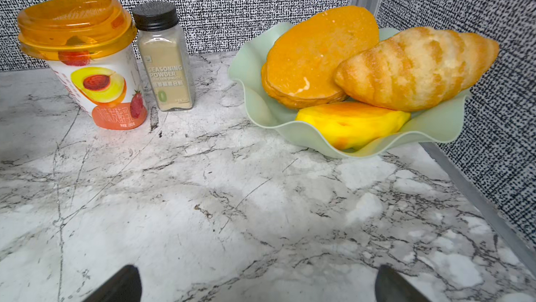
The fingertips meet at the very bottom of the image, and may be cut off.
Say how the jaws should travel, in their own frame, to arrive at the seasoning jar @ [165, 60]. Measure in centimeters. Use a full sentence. Seen from the gripper's frame, the fingertips reach the seasoning jar @ [165, 60] by moving 10.3 cm to the left, 4.5 cm up and 21.0 cm forward.
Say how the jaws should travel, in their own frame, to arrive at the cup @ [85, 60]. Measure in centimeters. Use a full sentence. Seen from the gripper's frame, the fingertips reach the cup @ [85, 60] by moving 15.6 cm to the left, 5.3 cm up and 16.0 cm forward.
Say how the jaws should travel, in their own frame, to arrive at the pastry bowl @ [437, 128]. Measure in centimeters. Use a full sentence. Seen from the gripper's frame, the fingertips reach the pastry bowl @ [437, 128] by moving 14.8 cm to the right, 0.9 cm up and 12.3 cm forward.
